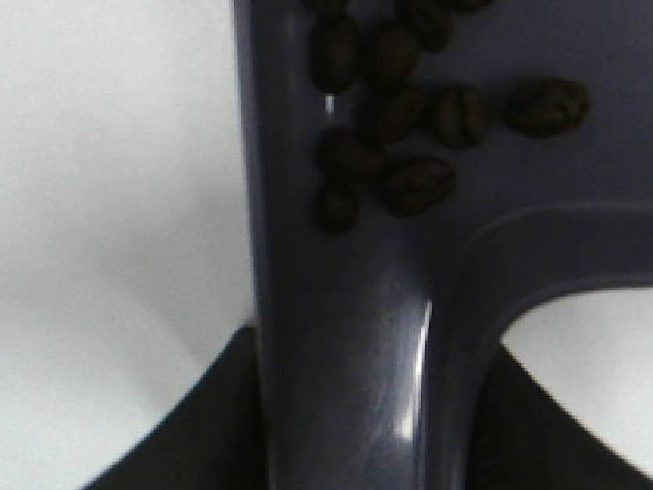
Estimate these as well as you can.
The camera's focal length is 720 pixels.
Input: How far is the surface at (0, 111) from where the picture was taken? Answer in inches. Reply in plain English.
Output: About 5.2 inches from the camera.
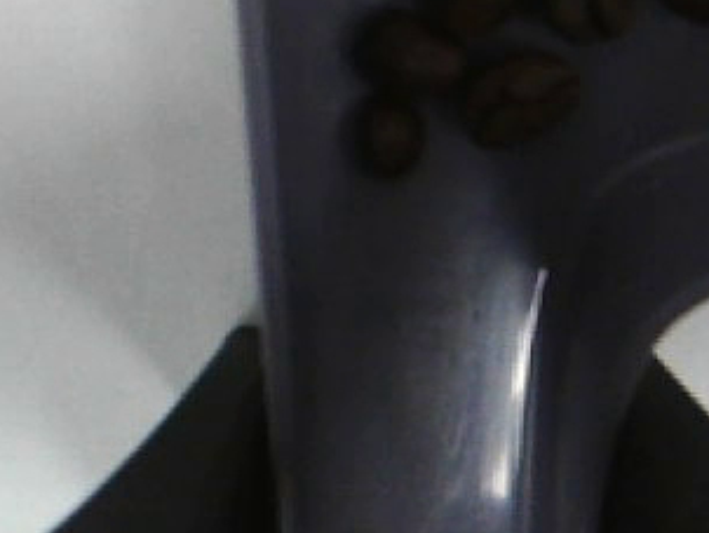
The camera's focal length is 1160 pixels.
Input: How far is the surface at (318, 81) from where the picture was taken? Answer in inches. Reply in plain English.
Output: About 5.0 inches from the camera.
